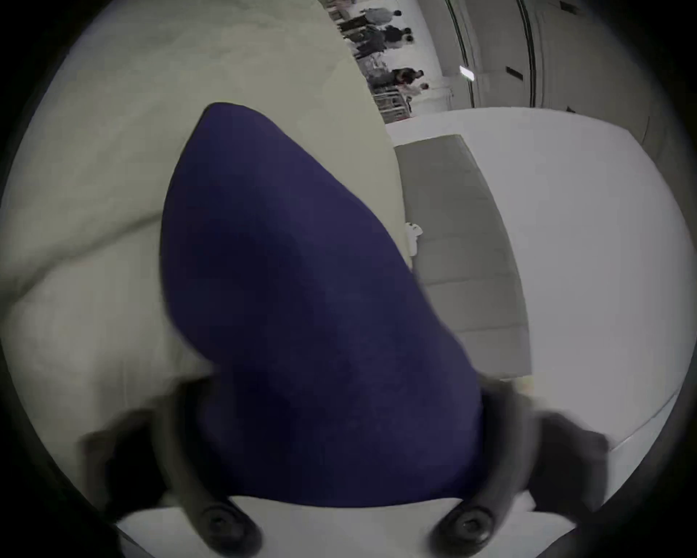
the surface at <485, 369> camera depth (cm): 47.7
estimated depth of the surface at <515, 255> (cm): 55.7
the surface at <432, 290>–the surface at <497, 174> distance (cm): 65.3
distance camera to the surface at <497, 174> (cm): 69.4
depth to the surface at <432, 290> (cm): 62.8
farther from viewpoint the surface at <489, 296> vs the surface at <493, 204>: surface at <493, 204>
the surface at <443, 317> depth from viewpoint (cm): 58.6
